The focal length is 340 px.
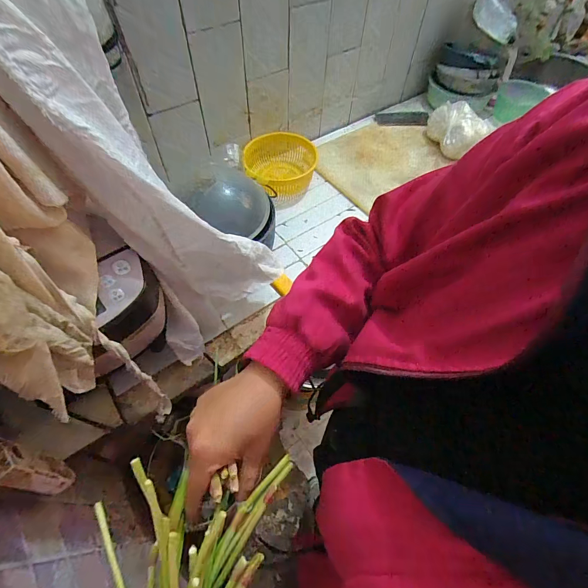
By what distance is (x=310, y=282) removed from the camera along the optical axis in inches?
13.77

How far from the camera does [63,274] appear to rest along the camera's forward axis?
1.244 ft

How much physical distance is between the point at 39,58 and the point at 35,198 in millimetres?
119

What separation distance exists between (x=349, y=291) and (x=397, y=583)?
22.4 centimetres

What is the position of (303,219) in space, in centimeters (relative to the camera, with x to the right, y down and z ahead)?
(2.4, -19.3, 89.0)

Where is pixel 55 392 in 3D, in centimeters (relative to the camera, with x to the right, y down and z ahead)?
(-22.6, 9.3, 32.4)

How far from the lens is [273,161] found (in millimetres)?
996

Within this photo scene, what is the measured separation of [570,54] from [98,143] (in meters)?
2.05

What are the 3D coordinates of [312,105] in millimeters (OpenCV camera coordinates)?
(54, -544, 989)

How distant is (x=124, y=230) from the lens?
437mm

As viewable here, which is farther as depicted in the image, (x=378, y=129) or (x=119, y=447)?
(x=378, y=129)

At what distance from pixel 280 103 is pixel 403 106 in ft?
1.56

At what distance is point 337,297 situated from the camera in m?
0.34

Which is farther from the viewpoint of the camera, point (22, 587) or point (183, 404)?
point (183, 404)

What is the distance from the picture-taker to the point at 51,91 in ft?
0.99

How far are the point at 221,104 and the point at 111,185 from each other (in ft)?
1.76

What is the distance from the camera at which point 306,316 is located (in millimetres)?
328

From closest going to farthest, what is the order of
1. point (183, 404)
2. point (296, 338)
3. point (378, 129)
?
point (296, 338), point (183, 404), point (378, 129)

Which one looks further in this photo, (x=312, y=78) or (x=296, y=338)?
(x=312, y=78)

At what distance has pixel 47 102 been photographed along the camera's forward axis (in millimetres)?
298

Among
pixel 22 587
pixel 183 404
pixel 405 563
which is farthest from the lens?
pixel 183 404

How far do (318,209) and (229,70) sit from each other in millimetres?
374

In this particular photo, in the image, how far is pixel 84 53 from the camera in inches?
13.24
